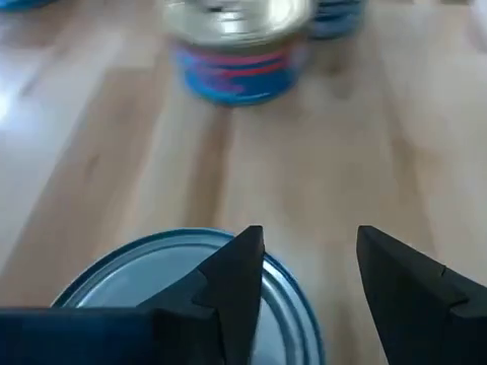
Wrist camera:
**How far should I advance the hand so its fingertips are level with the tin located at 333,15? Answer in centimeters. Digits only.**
14.7

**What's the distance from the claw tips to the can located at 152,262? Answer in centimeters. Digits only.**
5.9

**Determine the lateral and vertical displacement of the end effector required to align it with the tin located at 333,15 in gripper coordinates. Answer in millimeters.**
right by 22; up by 87

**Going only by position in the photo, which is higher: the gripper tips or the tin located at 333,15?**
the tin located at 333,15

